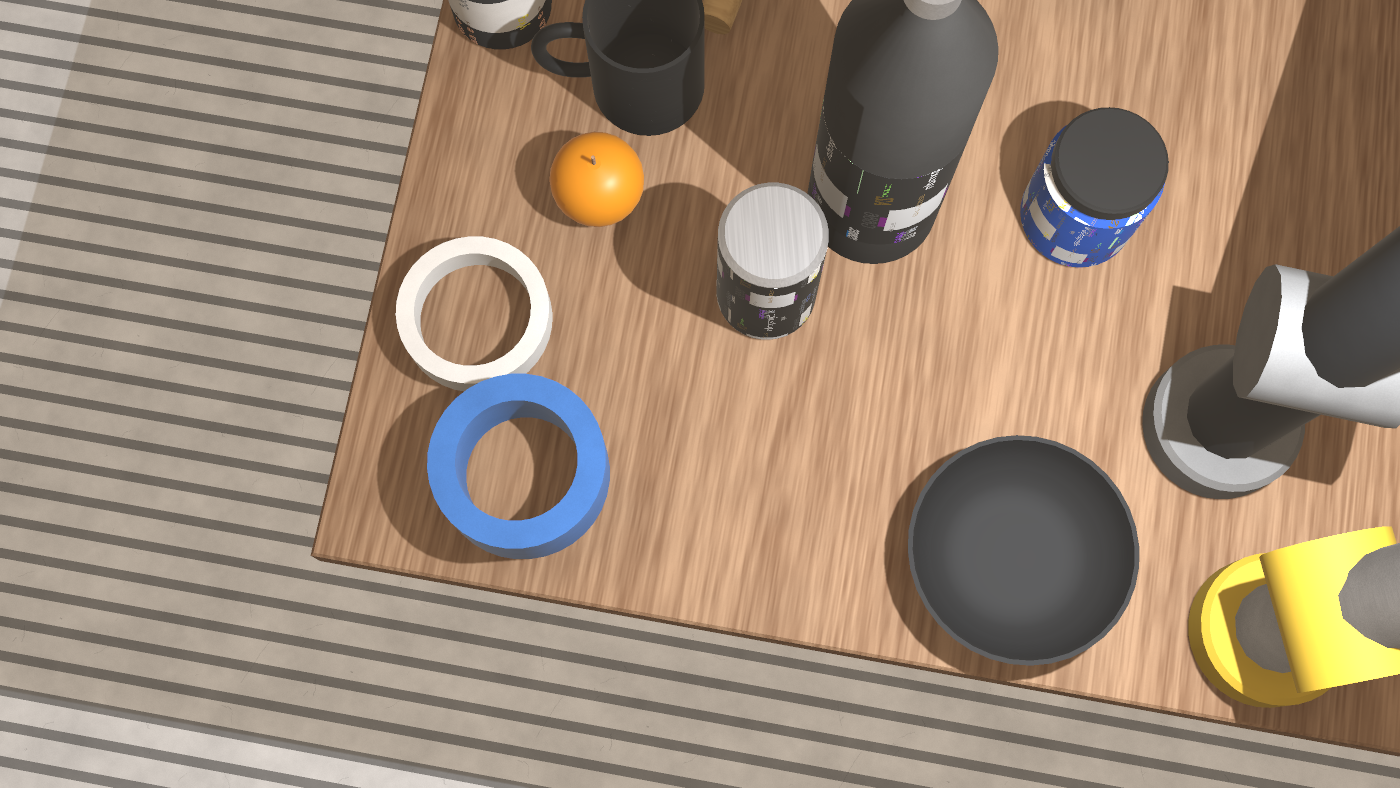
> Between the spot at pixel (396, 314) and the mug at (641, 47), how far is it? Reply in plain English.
roughly 25.3 centimeters
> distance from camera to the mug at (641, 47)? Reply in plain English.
Somewhere near 110.5 centimeters.
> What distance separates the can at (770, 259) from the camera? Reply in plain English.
The can at (770, 259) sits about 94.4 centimeters away.
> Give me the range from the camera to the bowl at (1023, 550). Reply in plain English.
That's 102.2 centimeters.
